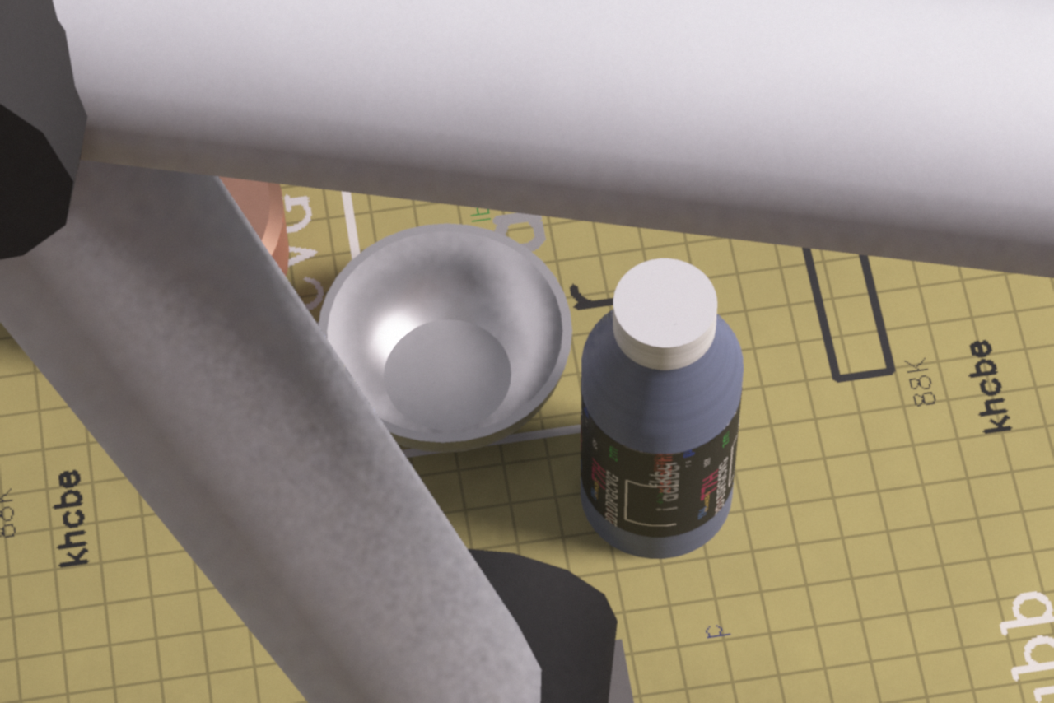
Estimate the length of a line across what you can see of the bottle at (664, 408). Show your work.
Physical span ≈ 4.7 cm
Opposite edges: (581, 406), (739, 411)
Span in pixels = √((739 - 581)² + (411 - 406)²) = 158 px
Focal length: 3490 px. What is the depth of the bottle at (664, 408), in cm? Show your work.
Depth = focal length · physical span / span in pixels = 3490 · 4.7 / 158 = 103.8 cm
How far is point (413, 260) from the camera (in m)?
1.128
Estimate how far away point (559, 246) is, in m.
1.155
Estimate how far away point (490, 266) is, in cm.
112.8
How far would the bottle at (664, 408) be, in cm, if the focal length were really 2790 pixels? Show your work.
Depth = focal length · physical span / span in pixels = 2790 · 4.7 / 158 = 83.0 cm
